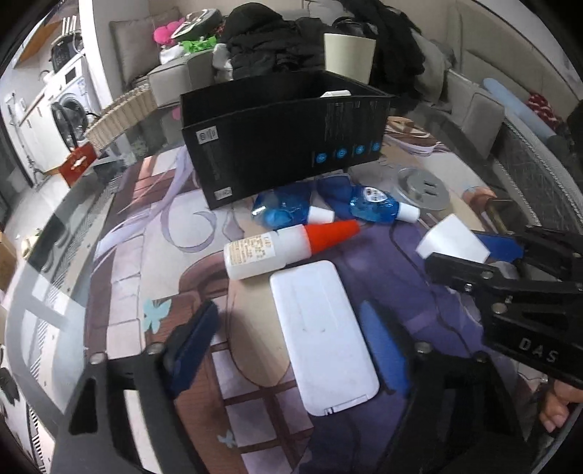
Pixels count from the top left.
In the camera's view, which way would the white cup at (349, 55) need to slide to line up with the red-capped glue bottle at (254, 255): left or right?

left

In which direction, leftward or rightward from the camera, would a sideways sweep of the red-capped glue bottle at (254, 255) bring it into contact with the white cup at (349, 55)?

rightward

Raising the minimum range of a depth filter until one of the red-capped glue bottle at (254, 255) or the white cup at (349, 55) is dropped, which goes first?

the red-capped glue bottle

